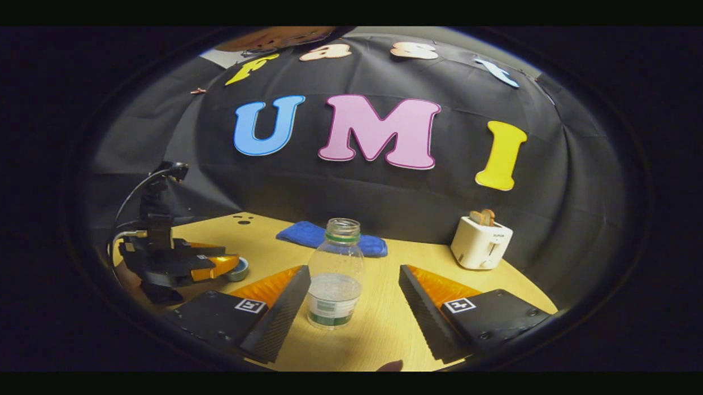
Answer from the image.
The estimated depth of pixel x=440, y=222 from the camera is 22.2 inches.
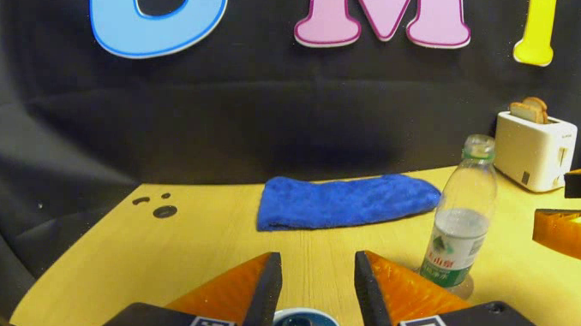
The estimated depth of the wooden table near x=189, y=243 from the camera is 17.6 inches.
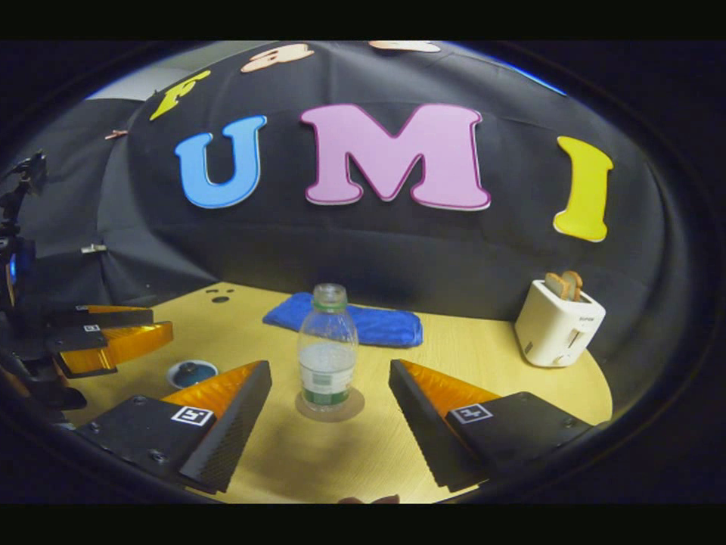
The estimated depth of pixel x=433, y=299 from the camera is 24.3 inches.
